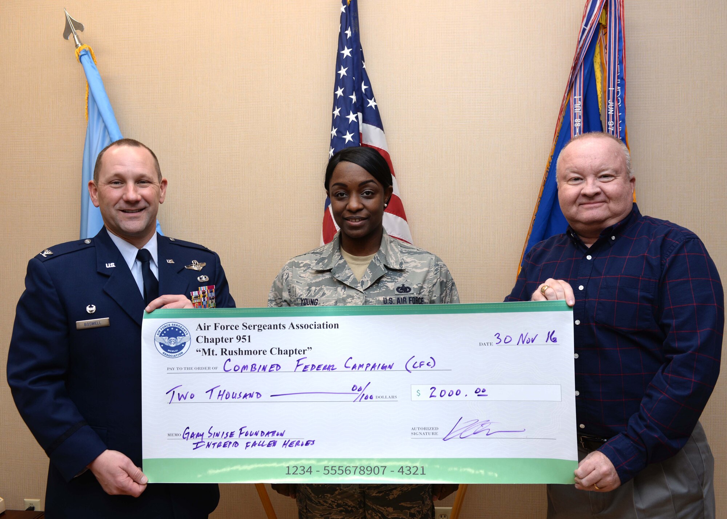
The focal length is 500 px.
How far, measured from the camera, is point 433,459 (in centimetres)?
150

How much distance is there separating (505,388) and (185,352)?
981 mm

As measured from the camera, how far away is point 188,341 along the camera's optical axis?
5.12ft

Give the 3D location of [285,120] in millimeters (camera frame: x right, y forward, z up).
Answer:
(-415, 2691, 744)

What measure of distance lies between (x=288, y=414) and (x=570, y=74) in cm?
200

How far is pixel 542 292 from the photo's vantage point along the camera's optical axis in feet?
5.13

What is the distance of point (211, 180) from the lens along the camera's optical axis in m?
2.73

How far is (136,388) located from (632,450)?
1470 mm

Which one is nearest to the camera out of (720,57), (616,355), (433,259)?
(616,355)

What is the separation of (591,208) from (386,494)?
3.81 feet

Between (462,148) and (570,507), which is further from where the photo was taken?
(462,148)

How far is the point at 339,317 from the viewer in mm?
1556

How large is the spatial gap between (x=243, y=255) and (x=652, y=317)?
77.4 inches

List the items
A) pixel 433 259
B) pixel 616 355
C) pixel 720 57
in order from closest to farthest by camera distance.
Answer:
pixel 616 355, pixel 433 259, pixel 720 57

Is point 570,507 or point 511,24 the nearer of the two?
point 570,507

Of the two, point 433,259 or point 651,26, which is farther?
point 651,26

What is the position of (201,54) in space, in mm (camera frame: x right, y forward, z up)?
(-877, 2719, 1107)

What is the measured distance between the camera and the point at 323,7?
2656 mm

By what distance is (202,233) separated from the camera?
2.76 meters

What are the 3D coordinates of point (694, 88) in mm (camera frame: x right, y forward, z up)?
(1624, 2471, 842)

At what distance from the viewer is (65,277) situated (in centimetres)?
156

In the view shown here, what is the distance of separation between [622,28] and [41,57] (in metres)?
3.01

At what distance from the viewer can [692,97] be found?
247 cm
